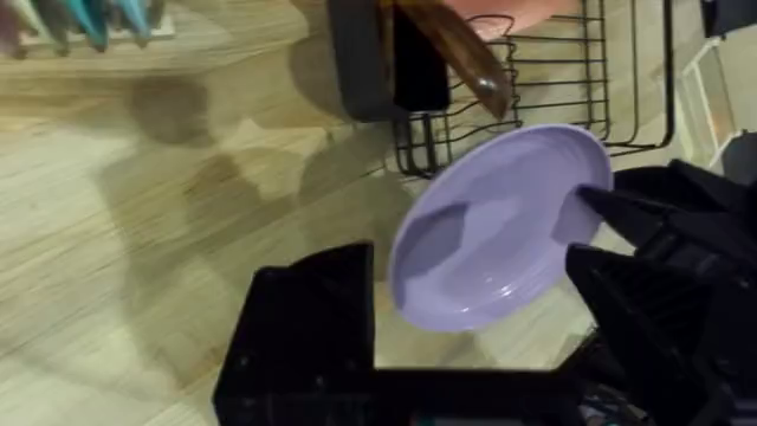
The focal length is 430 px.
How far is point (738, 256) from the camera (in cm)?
25.0
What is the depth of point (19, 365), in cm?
30.7
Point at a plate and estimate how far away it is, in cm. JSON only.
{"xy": [496, 224], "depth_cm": 31.3}
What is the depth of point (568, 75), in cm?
58.7
